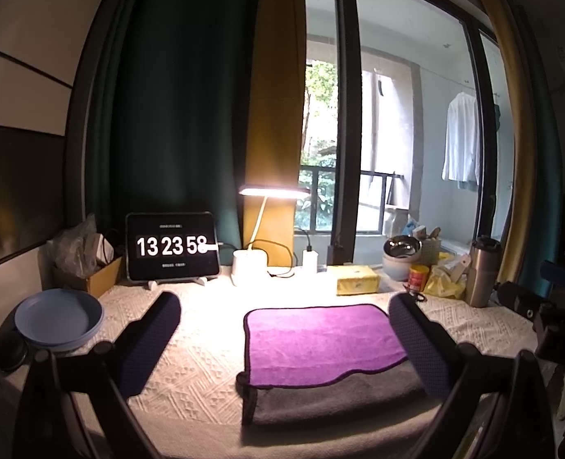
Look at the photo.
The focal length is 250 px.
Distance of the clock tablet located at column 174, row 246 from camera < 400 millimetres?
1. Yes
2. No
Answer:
2.
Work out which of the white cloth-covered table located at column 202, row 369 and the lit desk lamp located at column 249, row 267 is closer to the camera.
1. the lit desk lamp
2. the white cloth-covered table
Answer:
2.
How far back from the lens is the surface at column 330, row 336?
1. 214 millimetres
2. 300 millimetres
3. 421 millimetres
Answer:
3.
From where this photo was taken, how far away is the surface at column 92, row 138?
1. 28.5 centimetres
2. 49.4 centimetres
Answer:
2.
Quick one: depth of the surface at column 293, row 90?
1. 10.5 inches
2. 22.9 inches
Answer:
2.
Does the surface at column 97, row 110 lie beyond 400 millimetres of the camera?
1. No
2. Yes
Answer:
2.
